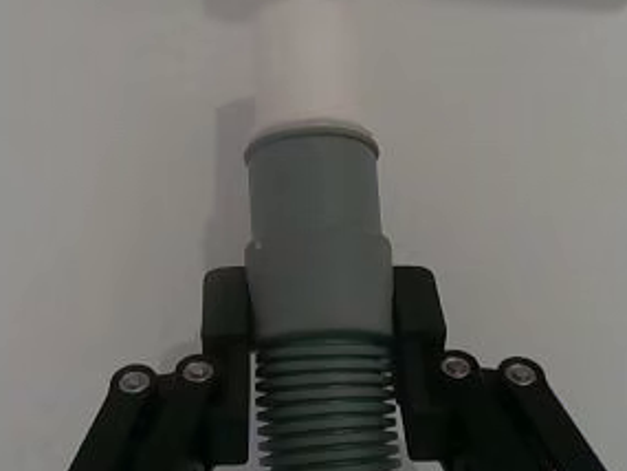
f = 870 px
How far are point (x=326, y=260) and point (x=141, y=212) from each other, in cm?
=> I'd say 6.7 cm.
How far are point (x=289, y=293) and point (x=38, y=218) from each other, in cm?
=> I'd say 8.5 cm.
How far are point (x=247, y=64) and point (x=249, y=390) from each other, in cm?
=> I'd say 8.6 cm.
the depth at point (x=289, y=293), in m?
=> Maybe 0.156 m.
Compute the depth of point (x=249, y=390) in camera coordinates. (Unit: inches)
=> I'd estimate 6.0 in.
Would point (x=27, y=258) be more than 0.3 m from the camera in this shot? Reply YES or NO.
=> NO.
